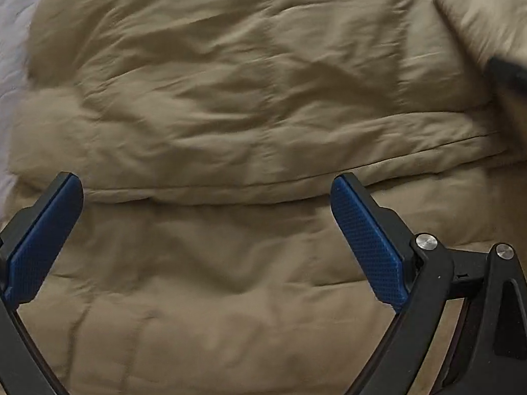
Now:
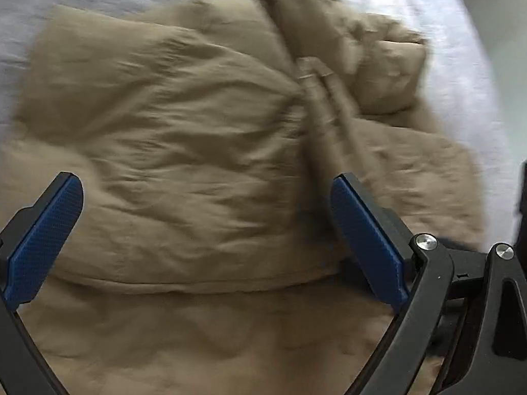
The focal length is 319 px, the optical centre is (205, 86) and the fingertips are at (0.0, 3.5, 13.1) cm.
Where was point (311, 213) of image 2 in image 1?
[313, 94]
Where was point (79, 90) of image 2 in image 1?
[58, 36]
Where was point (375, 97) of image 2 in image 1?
out of view
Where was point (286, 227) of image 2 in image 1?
[282, 117]
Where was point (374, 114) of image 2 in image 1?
out of view
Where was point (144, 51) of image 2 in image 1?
out of view
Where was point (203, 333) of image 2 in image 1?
[196, 256]
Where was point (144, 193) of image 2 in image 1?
[104, 99]
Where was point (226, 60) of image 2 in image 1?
out of view
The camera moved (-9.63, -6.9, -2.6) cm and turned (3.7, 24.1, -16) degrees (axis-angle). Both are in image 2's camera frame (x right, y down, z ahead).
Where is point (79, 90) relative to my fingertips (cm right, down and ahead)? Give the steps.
Match in image 1: (58, 36)
Lens distortion: large, but it mostly cancels out here
With the camera's turn undone = (58, 36) rotated by (-3.7, -24.1, 16) degrees = (-125, -31)
Shift in x = -125 − 79 = -204 px
Pixels from centre = -125 − 205 = -330 px
Depth = (focal length × move right − pixels from centre × move ahead) / shift = (319 × (-9.63) − (-330) × (-2.6)) / (-204) = (-3071.97 − 858) / (-204) = -3929.97 / (-204) = 19.3 cm
Right of the camera ≈ -8.0 cm
Down from the camera ≈ 0.3 cm
Offset = (right, down, depth) − fingertips = (-8.0, 0.3, 19.3) − (0.0, 3.5, 13.1) = (-8.0, -3.2, 6.2) cm
Would closing now pinch that exact spot? no
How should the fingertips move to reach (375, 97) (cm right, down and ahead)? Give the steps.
Match in image 1: out of view, so can't triangulate
Estimated depth ≈ 29.4 cm
Right of the camera ≈ 17.5 cm
Down from the camera ≈ 1.1 cm
Offset = (right, down, depth) − fingertips = (17.5, 1.1, 29.4) − (0.0, 3.5, 13.1) = (17.5, -2.4, 16.3) cm
Would closing now pinch that exact spot? no
